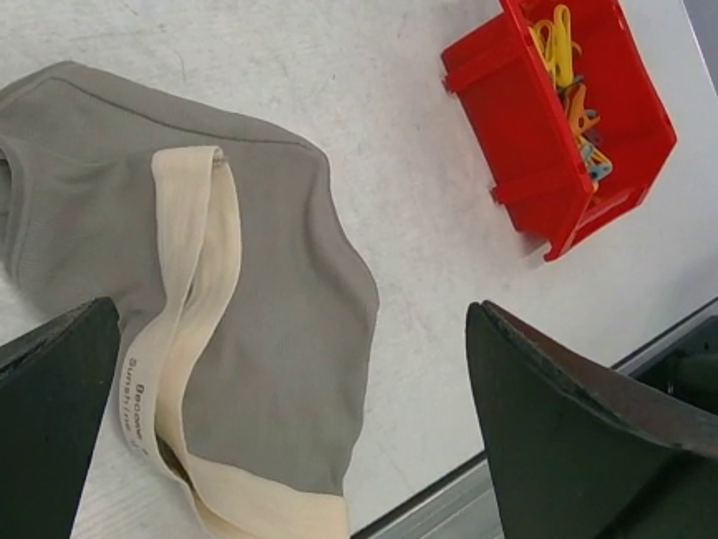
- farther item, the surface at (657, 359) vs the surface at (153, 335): surface at (657, 359)
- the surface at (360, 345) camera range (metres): 0.378
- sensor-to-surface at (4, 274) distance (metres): 0.301
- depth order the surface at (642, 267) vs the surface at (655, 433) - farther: surface at (642, 267)
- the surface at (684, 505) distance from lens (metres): 0.066
